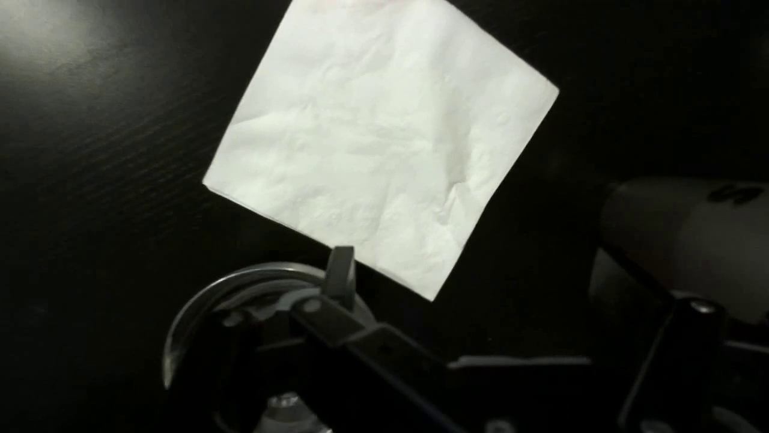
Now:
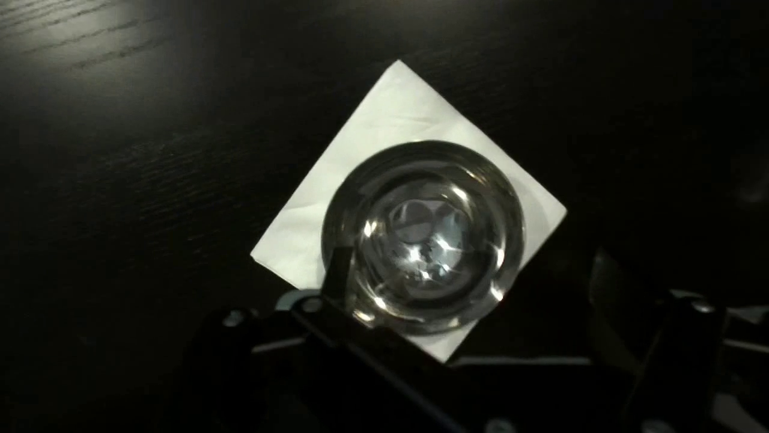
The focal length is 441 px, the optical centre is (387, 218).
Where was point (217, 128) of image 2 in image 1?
[139, 38]
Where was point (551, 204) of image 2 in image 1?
[540, 83]
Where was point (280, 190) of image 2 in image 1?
[224, 104]
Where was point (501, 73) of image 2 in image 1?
out of view
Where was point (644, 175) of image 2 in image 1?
[645, 34]
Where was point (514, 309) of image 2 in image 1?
[512, 212]
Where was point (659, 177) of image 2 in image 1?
[662, 34]
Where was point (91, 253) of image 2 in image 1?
[22, 205]
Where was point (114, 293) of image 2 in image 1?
[58, 248]
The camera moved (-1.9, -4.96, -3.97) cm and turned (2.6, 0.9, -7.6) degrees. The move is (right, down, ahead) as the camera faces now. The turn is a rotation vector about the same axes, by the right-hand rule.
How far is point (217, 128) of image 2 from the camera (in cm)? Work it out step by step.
Match in image 1: (139, 38)
Lens distortion: small
With the camera's turn undone = (139, 38) rotated by (-2.6, -0.9, 7.6) degrees = (159, 28)
Disparity in y = 28 - 128 = -100 px
Pixels from centre = 28 - 218 = -190 px
Depth = (focal length * move down - pixels from centre * move ahead) / disparity = (441 * (-4.96) - (-190) * (-3.97)) / (-100) = (-2187.36 - 754.3) / (-100) = -2941.66 / (-100) = 29.4 cm
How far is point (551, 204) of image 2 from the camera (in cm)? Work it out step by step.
Match in image 1: (540, 83)
Lens distortion: small
With the camera's turn undone = (540, 83) rotated by (-2.6, -0.9, 7.6) degrees = (545, 126)
Disparity in y = 126 - 204 = -78 px
Pixels from centre = 126 - 218 = -92 px
Depth = (focal length * move down - pixels from centre * move ahead) / disparity = (441 * (-4.96) - (-92) * (-3.97)) / (-78) = (-2187.36 - 365.24) / (-78) = -2552.6 / (-78) = 32.7 cm
